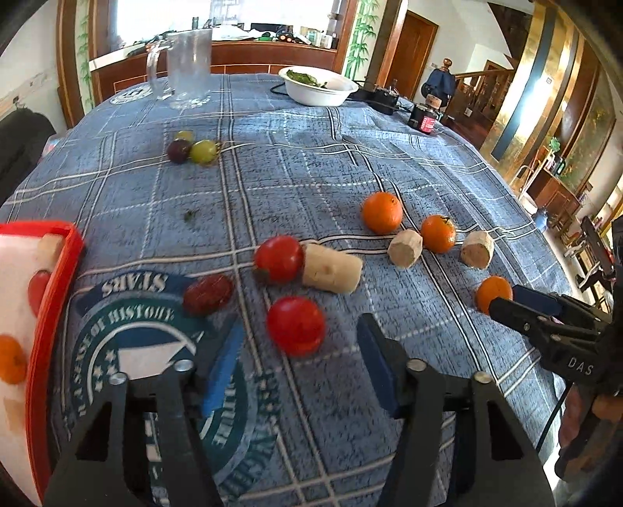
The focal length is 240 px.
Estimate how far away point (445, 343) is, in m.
0.141
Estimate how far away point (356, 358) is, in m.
0.128
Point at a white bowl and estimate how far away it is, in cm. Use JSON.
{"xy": [340, 87], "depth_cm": 38.1}
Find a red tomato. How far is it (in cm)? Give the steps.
Pixel: (295, 321)
Edges: (266, 326), (325, 326)
Size in the image = 325 - 266 = 59 px
Physical size: about 3.0 cm
Distance = focal length * physical size / size in the image = 240 * 3.0 / 59 = 12.2 cm
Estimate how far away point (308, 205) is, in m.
0.203
